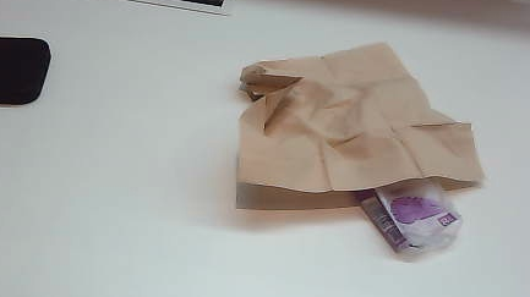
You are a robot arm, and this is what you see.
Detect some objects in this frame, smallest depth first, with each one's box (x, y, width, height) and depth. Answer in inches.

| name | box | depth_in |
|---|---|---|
| purple white snack package | [376, 180, 85, 72] | 15.8 |
| crumpled brown paper | [237, 44, 246, 164] | 17.2 |

